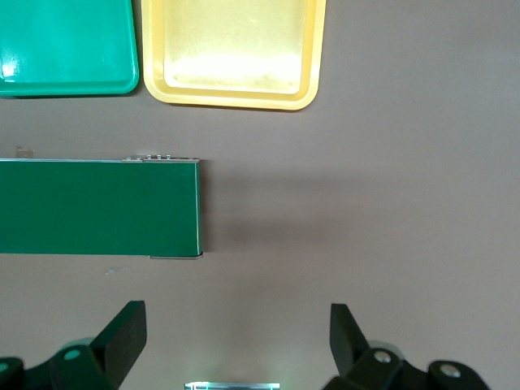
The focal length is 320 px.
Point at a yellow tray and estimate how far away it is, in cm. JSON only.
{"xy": [233, 53], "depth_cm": 49.1}
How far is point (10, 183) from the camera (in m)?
0.472
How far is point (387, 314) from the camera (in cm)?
60.6
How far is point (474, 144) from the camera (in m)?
0.527
